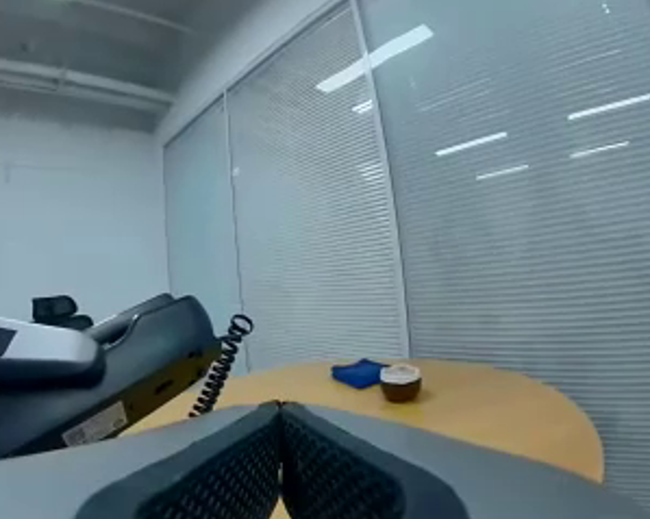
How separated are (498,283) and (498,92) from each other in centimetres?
63.9

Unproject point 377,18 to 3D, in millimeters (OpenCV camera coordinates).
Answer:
(255, -1061, 1253)

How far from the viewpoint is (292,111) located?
5.302 ft

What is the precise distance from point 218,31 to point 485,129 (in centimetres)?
209.5

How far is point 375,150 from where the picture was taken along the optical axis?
1314 mm

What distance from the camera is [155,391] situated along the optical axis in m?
0.180

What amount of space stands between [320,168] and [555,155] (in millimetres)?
962

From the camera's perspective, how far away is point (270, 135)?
5.680 ft

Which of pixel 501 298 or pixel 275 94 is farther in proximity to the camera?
pixel 275 94

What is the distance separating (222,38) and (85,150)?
4.990ft

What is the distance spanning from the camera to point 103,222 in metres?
2.367

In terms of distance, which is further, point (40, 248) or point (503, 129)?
point (40, 248)

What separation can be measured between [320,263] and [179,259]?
1.520m

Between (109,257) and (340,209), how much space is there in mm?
2085

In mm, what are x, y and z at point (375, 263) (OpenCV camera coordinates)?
(205, 18, 1343)

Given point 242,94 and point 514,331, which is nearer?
point 514,331

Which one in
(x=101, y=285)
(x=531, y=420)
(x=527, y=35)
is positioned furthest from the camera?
(x=101, y=285)

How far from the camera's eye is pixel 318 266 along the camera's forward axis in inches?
60.54

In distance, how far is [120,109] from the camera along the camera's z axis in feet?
8.293

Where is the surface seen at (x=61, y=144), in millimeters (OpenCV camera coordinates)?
(-2197, -973, 2154)

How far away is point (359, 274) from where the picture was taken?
1391mm

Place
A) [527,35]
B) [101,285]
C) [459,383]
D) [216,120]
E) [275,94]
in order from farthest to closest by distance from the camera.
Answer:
[101,285] > [216,120] > [275,94] > [527,35] > [459,383]

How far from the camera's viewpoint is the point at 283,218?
1.681 meters
